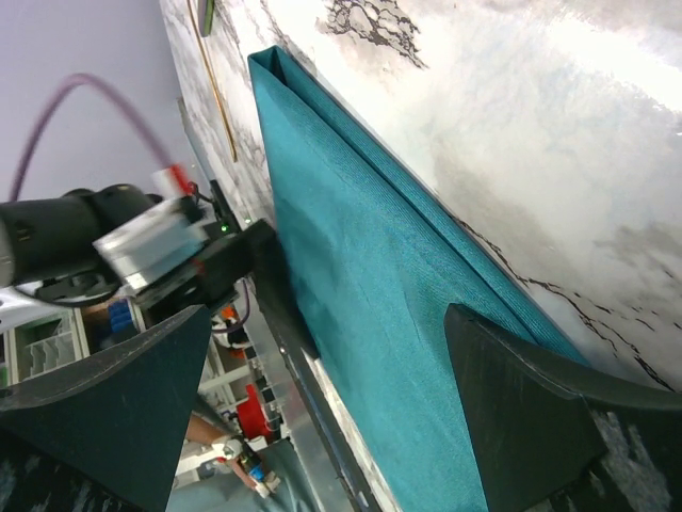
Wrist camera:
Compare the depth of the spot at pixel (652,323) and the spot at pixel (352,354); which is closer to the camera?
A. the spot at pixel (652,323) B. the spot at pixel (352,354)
A.

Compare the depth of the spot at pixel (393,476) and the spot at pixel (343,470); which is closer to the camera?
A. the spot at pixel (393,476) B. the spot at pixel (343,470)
A.

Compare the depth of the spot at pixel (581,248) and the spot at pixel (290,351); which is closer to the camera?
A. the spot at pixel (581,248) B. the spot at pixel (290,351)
A.

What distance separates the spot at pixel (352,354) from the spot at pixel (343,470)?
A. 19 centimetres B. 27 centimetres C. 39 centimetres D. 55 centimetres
B.

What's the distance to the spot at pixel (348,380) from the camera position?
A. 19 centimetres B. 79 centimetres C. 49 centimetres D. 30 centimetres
D.

